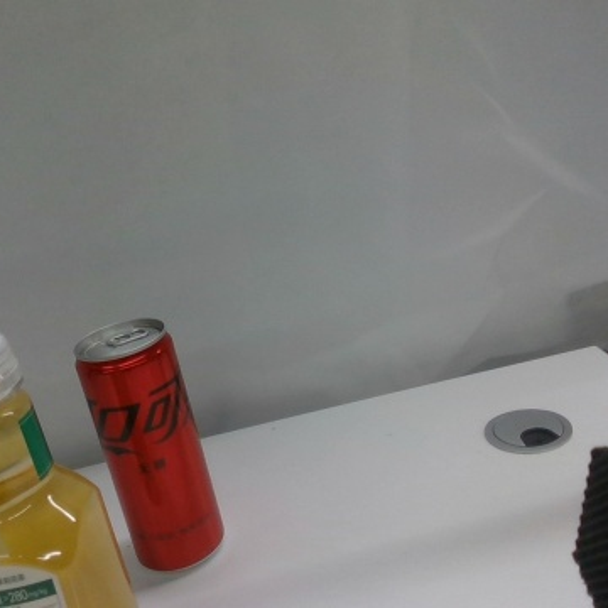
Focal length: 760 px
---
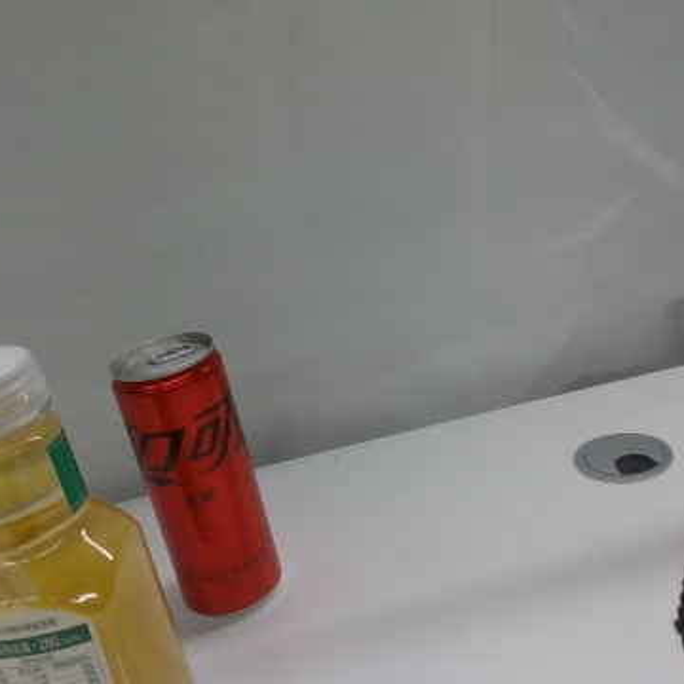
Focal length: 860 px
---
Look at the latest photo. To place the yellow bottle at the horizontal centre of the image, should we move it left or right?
Right.

